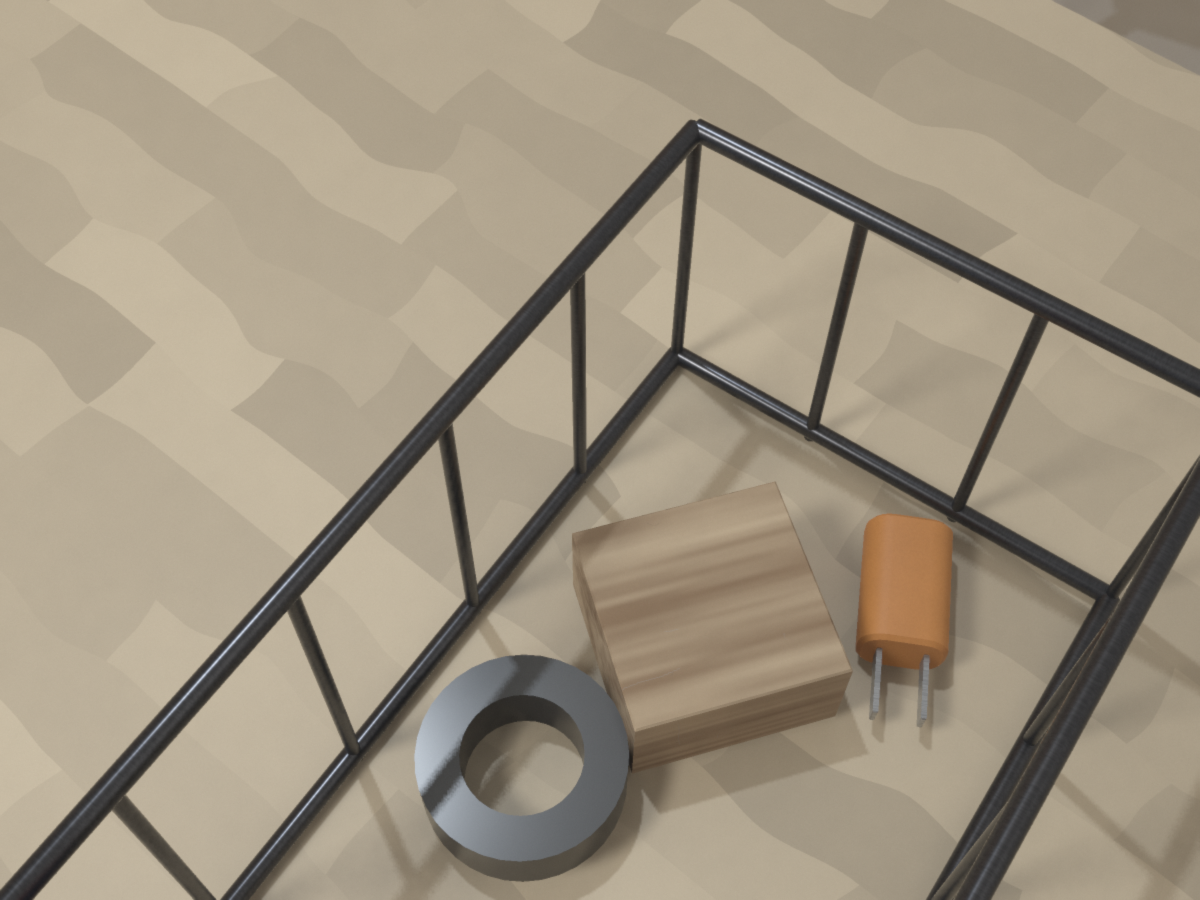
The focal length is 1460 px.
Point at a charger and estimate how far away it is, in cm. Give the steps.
Position in the image: (904, 599)
Endpoints: (858, 617), (949, 623)
Size in the image = √((949 - 858)² + (623 - 617)²) = 91 px
True size ≈ 2.4 cm
Distance from the camera = focal length × true size / size in the image = 1460 × 2.4 / 91 = 38.5 cm
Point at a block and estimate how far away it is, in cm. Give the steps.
Position in the image: (708, 625)
Endpoints: (678, 506), (745, 741)
Size in the image = √((745 - 678)² + (741 - 506)²) = 244 px
True size ≈ 6.5 cm
Distance from the camera = focal length × true size / size in the image = 1460 × 6.5 / 244 = 38.9 cm
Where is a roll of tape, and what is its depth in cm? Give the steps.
Position in the image: (496, 707)
Endpoints: (522, 655), (522, 881)
Size in the image = 881 - 655 = 226 px
True size ≈ 5.7 cm
Distance from the camera = focal length × true size / size in the image = 1460 × 5.7 / 226 = 36.8 cm
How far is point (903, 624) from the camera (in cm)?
39.2
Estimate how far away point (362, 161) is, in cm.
50.1
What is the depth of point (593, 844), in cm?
37.1
